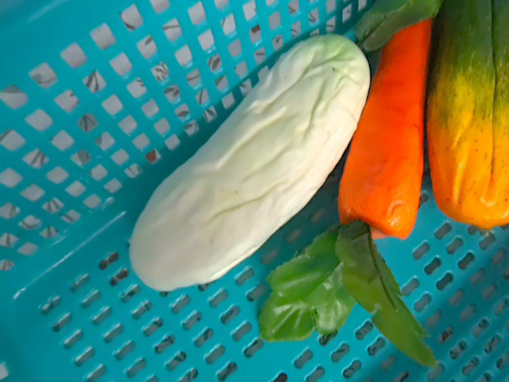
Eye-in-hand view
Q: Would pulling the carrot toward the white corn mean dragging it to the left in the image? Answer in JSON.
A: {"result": "yes"}
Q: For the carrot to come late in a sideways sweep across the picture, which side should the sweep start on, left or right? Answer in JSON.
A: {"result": "left"}
